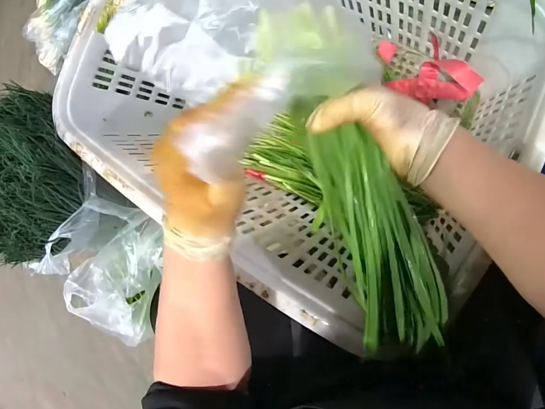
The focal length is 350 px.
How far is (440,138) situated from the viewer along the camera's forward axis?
246mm

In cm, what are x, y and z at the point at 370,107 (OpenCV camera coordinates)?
(7.6, -7.4, 25.4)

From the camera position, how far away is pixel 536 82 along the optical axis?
0.30m

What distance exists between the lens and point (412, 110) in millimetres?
252

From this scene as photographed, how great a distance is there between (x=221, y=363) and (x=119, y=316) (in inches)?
20.97

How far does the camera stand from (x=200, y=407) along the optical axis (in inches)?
10.54

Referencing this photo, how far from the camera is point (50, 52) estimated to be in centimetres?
92.2

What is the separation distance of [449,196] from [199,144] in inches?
7.72

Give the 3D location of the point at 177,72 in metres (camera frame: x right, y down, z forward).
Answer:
(-0.084, -0.117, 0.288)

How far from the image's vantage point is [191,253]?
10.39 inches

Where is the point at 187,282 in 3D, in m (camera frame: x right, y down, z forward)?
(-0.068, 0.063, 0.272)

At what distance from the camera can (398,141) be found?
0.840 feet

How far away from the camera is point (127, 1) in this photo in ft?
0.85

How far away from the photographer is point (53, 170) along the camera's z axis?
1.656 ft
